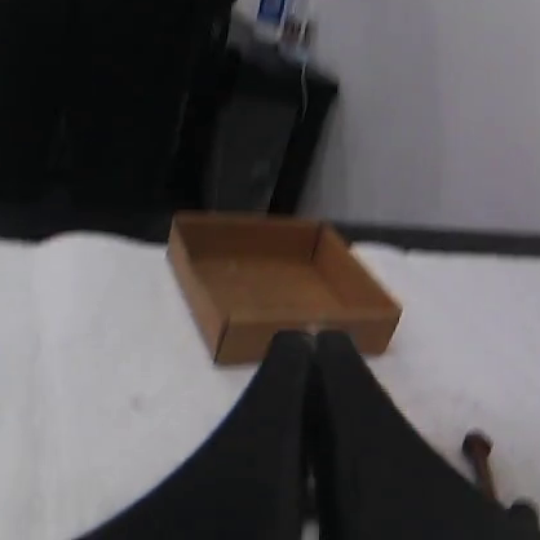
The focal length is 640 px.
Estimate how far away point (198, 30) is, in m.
1.048
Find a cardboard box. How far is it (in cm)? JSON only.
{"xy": [248, 339], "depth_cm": 45.5}
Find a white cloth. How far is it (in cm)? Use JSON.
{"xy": [41, 333], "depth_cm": 43.6}
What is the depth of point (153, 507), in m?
0.065
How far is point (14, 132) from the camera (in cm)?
102.3
